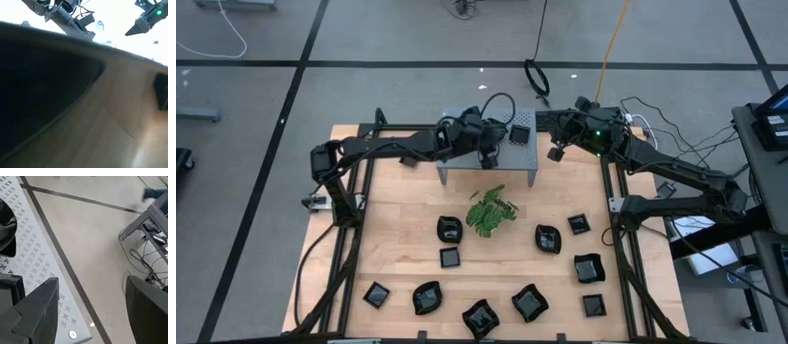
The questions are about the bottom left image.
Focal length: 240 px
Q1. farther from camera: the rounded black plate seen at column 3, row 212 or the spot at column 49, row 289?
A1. The rounded black plate seen at column 3, row 212 is further.

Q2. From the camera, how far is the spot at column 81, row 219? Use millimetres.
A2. Estimated at 2587 millimetres.

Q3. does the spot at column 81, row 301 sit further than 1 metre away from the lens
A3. yes

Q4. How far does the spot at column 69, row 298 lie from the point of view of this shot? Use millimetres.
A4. Roughly 310 millimetres from the viewpoint.

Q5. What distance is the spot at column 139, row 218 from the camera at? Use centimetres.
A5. The camera is 276.0 centimetres from the spot at column 139, row 218.

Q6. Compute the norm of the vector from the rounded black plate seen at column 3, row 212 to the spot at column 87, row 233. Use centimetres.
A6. ~223.5 centimetres

